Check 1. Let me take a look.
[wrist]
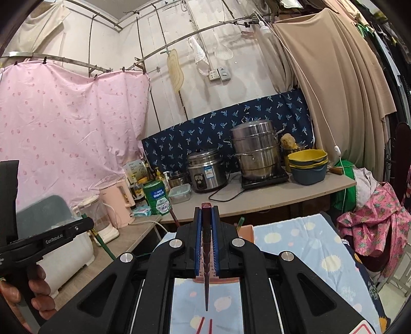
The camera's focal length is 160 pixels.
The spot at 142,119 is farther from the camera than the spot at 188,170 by 24.4 centimeters.
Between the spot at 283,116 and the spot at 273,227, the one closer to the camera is the spot at 273,227.
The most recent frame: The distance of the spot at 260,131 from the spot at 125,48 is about 176.1 centimeters.
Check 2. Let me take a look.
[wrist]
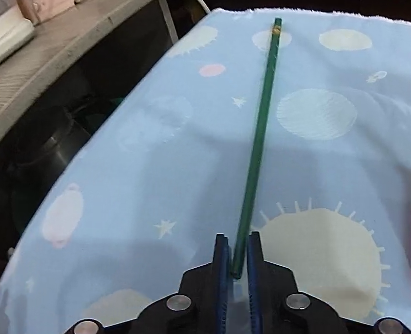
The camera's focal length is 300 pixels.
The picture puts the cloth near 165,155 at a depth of 17.1 centimeters.
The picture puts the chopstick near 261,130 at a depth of 16.5 centimeters.
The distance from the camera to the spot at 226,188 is 14.6 centimeters.
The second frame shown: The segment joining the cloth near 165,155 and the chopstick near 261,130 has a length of 5.7 centimeters.
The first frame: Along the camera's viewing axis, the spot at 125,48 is 122.2 centimeters out.
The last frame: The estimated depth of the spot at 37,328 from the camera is 12.2 centimeters.
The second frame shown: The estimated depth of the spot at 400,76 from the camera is 17.2 centimeters.
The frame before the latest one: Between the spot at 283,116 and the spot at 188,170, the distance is 80.1 centimeters.
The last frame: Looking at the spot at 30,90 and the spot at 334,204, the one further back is the spot at 30,90.
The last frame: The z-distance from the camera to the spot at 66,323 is 12.1 centimeters.
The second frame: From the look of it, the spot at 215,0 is 41.6 centimeters from the camera.
